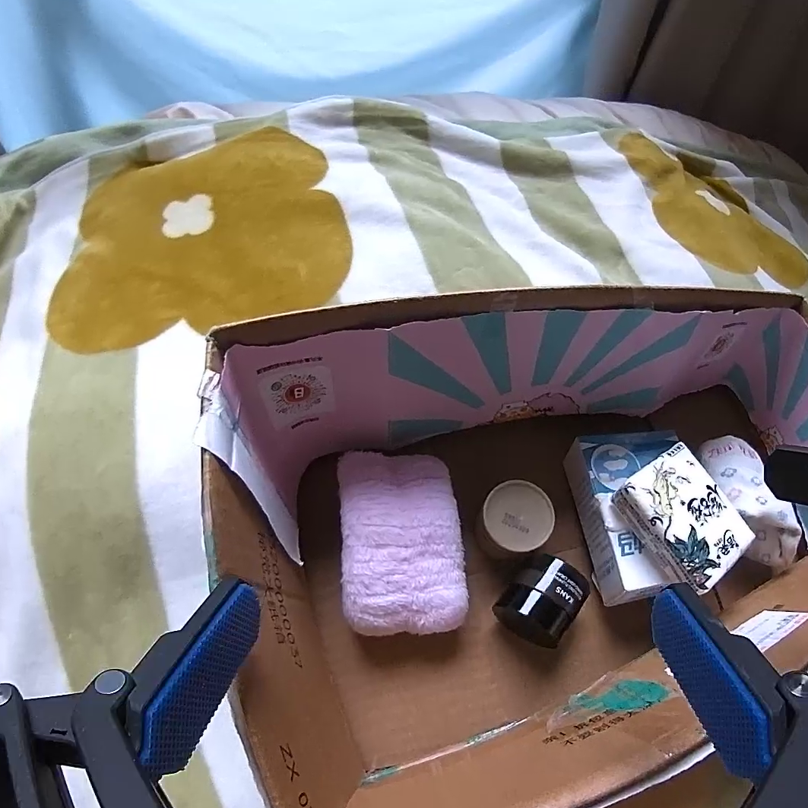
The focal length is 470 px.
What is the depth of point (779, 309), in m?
0.224
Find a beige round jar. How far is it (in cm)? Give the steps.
Location: (518, 515)
Opposite edges: (500, 561), (531, 483)
Apparent size = sqrt((531 - 500)**2 + (561 - 483)**2) = 84 px
Actual size ~ 4.0 cm
Depth = focal length * actual size / apparent size = 470 * 4.0 / 84 = 22.4 cm
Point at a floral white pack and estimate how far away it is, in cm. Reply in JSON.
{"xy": [750, 496], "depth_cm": 21.5}
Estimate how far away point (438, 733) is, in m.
0.185
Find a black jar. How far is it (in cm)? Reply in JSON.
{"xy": [543, 599], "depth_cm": 19.2}
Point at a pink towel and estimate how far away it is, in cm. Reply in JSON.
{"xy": [398, 546], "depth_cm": 18.8}
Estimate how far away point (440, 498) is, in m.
0.204
